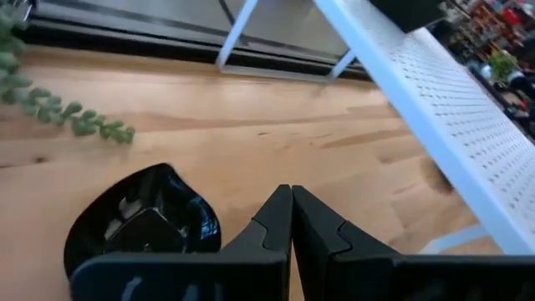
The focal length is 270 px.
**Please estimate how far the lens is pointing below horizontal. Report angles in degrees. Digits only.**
43

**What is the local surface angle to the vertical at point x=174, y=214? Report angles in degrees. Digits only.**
36

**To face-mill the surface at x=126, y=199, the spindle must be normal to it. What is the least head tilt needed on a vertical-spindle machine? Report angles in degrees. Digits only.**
43

